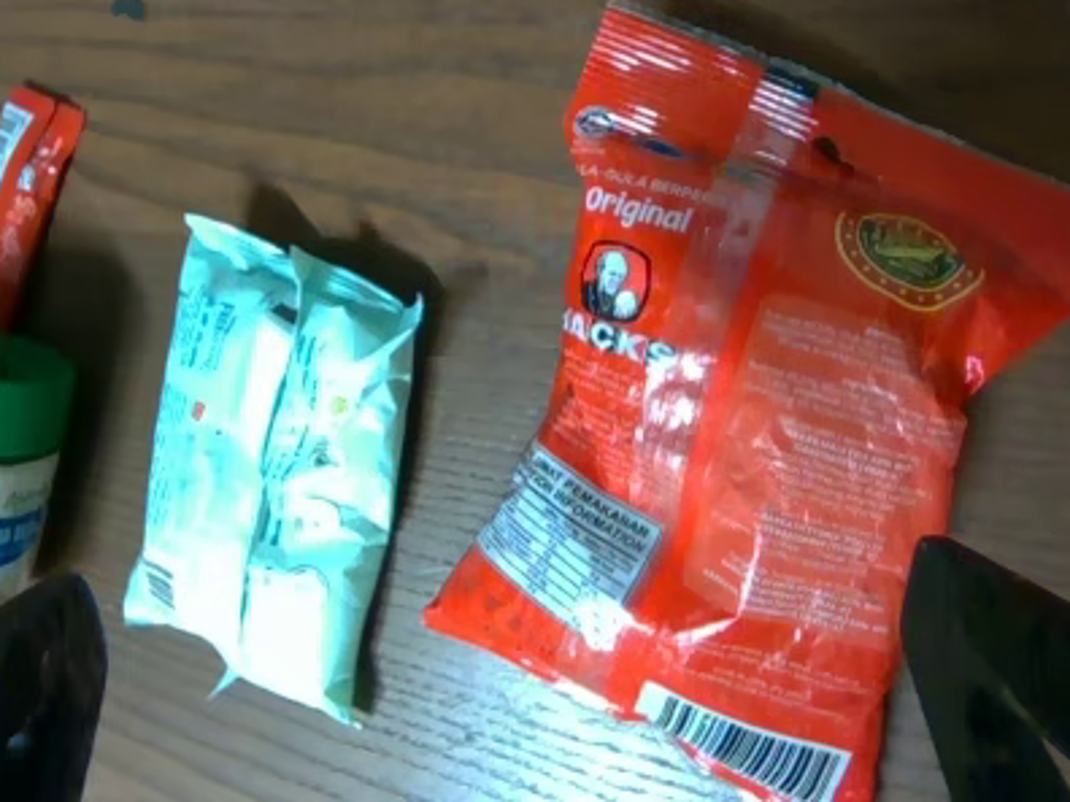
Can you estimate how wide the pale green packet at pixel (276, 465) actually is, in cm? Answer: 6.8 cm.
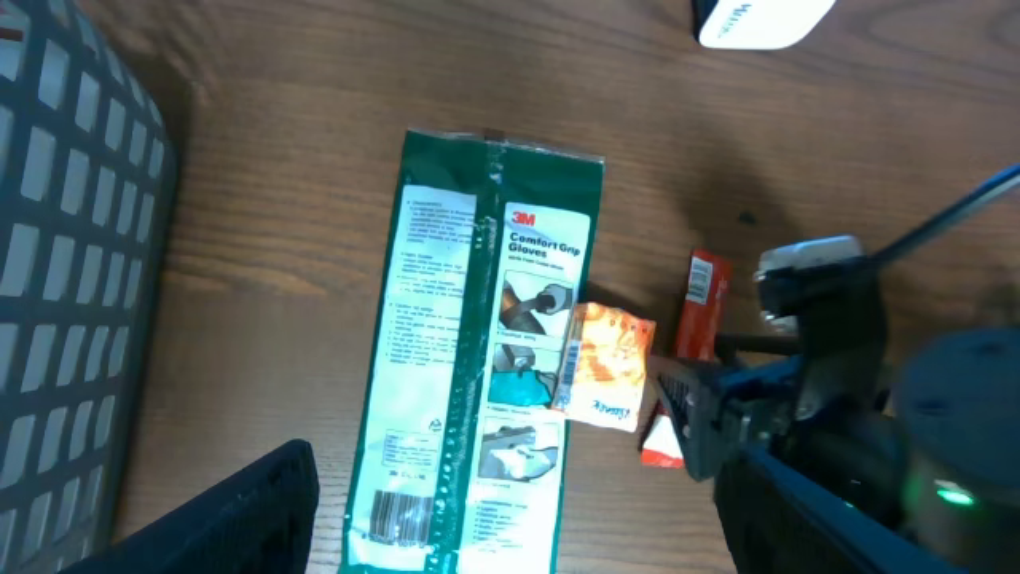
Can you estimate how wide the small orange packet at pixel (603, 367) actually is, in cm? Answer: 5.5 cm.
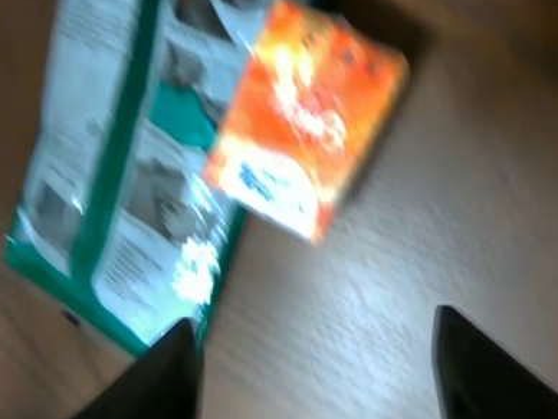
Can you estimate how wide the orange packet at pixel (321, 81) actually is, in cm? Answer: 5.2 cm.
